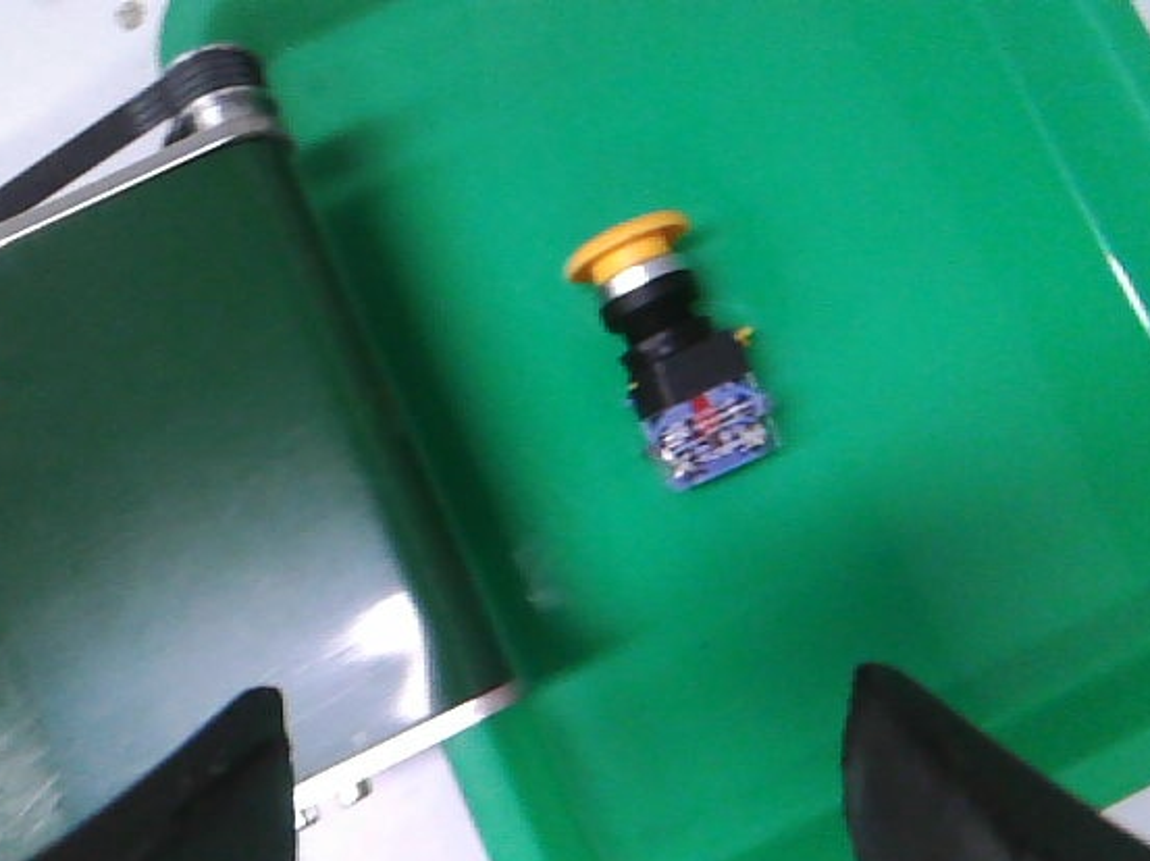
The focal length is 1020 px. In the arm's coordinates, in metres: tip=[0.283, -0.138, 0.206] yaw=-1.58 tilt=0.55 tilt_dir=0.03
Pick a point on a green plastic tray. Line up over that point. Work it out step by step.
Green plastic tray: at (961, 206)
Spot straight below the gripper: (600, 703)
Error right in the image ≈ 0.118 m
Error up in the image ≈ 0.149 m
Image right, in the arm's axes = (cos(yaw), sin(yaw)) = (cos(-1.58), sin(-1.58)) = (-0.009, -1.000)
Image up, in the arm's axes = (-sin(yaw), cos(yaw)) = (1.000, -0.009)
Move = error right × image right + error up × image up = 0.118 × (-0.009, -1.000) + 0.149 × (1.000, -0.009) = (0.148, -0.119) m
Goal = tip + move = (0.283, -0.138) + (0.148, -0.119) = (0.431, -0.257) m
Distance to move = √(0.148² + (-0.119)²) = 0.190 m
Lined up to begin with (within 0.02 m)? 0.190 ≥ 0.02, so no
